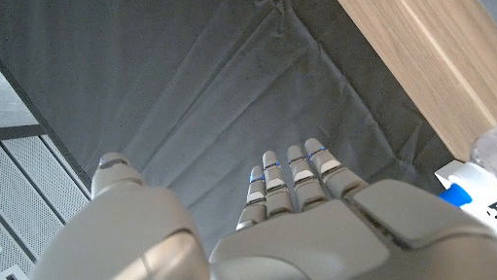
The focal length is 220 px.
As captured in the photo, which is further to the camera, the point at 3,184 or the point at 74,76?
the point at 3,184

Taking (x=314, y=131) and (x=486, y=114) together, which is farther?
(x=314, y=131)

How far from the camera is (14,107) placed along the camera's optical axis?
4.126ft

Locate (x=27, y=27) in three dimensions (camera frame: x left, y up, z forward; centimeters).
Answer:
(69.2, 32.0, 70.8)

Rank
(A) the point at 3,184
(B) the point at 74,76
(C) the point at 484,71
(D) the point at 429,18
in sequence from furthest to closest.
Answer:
(A) the point at 3,184 > (B) the point at 74,76 > (D) the point at 429,18 > (C) the point at 484,71

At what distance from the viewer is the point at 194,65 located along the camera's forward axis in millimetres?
559

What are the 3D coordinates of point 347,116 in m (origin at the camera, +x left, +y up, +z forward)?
(-0.216, 0.046, 0.476)

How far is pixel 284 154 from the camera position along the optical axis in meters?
0.524

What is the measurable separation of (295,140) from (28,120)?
175.1cm

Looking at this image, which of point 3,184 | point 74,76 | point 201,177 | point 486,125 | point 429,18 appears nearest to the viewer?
point 429,18

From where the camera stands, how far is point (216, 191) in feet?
1.938

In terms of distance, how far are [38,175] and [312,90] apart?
1.572 meters

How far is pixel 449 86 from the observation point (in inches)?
12.29

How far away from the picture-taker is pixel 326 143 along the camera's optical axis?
0.495 m

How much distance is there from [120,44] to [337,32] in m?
0.557

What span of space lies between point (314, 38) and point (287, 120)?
16.7 cm

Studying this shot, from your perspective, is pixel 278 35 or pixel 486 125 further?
pixel 278 35

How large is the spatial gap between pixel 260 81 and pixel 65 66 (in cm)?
61.8

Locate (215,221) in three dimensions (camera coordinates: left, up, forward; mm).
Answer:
(95, -215, 603)

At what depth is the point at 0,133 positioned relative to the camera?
125.4cm

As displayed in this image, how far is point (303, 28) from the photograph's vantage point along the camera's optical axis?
0.479 m

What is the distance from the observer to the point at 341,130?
0.484 metres

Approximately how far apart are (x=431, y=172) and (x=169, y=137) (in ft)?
2.060
